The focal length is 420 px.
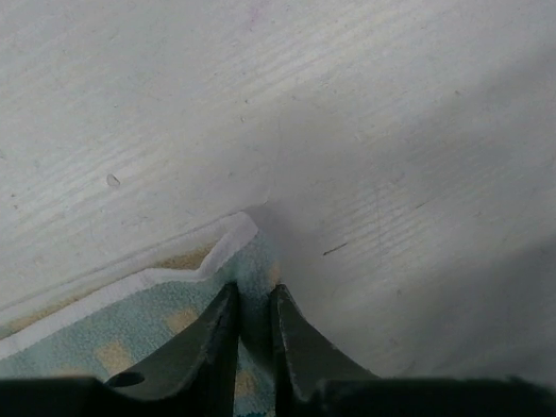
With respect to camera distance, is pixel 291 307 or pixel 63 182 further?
pixel 63 182

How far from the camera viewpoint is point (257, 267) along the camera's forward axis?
146mm

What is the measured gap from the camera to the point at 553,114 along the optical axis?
5.39 inches

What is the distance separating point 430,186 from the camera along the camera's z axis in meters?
0.14

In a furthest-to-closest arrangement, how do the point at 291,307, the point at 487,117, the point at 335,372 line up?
1. the point at 487,117
2. the point at 291,307
3. the point at 335,372

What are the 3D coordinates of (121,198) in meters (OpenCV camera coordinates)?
(-0.056, -0.004, 0.149)

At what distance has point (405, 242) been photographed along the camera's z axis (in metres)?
0.15

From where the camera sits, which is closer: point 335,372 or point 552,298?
point 335,372

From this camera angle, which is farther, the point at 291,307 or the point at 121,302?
the point at 121,302

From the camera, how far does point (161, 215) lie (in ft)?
0.49

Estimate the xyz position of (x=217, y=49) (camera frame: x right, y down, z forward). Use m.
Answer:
(-0.020, -0.052, 0.137)

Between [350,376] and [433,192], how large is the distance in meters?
0.09

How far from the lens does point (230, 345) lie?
10.7 centimetres

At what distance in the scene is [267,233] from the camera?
0.15 meters

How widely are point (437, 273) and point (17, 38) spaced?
0.546 ft

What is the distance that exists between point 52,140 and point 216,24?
70mm

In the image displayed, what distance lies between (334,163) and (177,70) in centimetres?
6.1

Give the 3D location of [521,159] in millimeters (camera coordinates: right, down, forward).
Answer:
(83, -17, 140)

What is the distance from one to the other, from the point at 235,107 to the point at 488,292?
0.11 metres

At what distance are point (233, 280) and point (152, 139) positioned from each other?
0.06m

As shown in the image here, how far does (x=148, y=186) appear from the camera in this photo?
5.82 inches

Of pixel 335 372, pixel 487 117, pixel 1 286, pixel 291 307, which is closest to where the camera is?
pixel 335 372

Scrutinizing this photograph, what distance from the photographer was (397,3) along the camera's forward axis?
0.433ft
